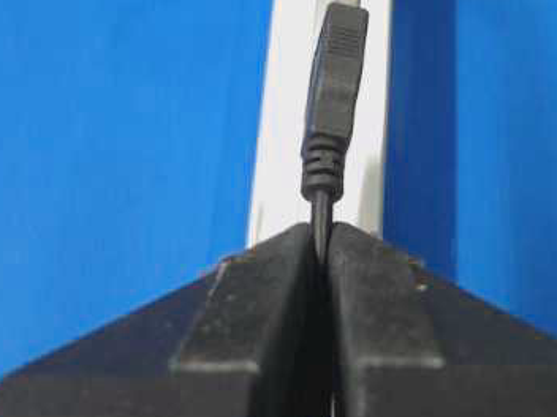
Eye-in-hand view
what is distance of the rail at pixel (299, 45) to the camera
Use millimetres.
The camera is 241 mm from the rail at pixel (299, 45).
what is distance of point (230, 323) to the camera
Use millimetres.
The camera is 108 mm from point (230, 323).
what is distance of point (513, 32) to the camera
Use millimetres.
The camera is 283 mm from point (513, 32).
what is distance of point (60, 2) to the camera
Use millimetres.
The camera is 277 mm from point (60, 2).
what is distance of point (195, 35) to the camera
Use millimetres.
The camera is 275 mm from point (195, 35).
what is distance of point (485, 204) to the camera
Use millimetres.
The camera is 257 mm from point (485, 204).
